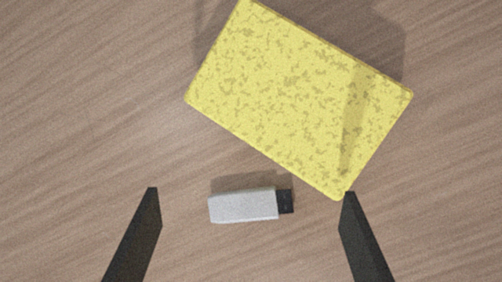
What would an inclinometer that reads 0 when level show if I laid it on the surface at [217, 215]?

4°

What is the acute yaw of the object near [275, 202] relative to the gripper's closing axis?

10°

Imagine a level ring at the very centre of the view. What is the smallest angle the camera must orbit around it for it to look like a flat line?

78°

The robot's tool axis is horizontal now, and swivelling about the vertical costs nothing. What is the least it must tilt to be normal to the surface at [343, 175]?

90°

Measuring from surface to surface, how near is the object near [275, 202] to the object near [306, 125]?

1.2 centimeters

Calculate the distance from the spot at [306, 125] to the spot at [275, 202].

5.1 centimeters

